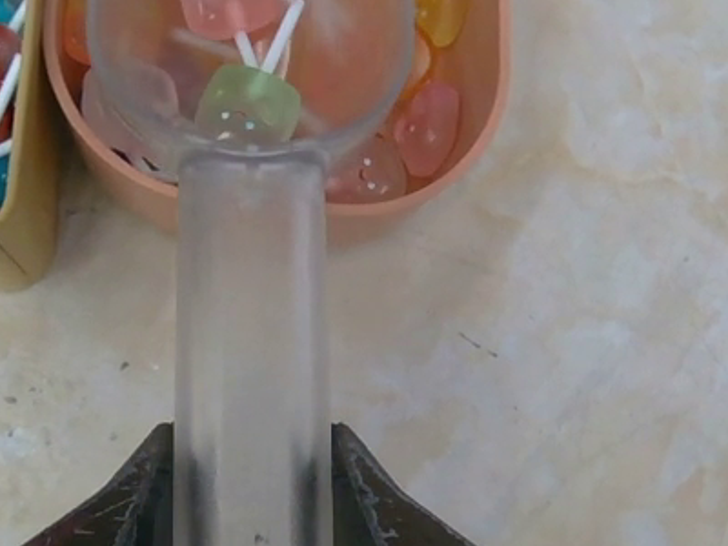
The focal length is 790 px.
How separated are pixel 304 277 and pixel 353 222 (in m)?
0.04

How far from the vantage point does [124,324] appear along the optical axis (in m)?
0.20

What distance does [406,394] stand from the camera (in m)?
0.21

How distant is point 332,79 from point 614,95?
0.409ft

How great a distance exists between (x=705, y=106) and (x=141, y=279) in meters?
0.17

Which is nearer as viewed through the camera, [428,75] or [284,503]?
[284,503]

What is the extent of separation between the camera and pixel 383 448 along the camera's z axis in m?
0.20

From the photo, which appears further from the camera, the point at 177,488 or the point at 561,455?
the point at 561,455

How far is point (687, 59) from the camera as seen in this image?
250 millimetres

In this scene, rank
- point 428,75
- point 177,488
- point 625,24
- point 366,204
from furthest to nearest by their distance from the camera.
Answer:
1. point 625,24
2. point 428,75
3. point 366,204
4. point 177,488

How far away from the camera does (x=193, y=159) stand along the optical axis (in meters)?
0.14

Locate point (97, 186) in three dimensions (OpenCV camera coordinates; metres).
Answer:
(-0.069, -0.022, 0.200)

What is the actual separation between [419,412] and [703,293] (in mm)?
92

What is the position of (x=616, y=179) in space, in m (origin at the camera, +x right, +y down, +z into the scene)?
(0.071, -0.026, 0.236)

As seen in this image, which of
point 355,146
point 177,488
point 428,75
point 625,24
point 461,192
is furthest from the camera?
point 625,24

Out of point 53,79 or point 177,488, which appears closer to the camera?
point 177,488

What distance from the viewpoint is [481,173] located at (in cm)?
22.7

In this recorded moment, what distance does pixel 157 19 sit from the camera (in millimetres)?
141

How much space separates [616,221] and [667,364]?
0.141 ft

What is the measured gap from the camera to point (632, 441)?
221mm

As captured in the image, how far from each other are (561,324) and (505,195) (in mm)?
39

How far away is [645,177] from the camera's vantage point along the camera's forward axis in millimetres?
239

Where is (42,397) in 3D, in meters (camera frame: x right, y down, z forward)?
(-0.080, 0.031, 0.186)
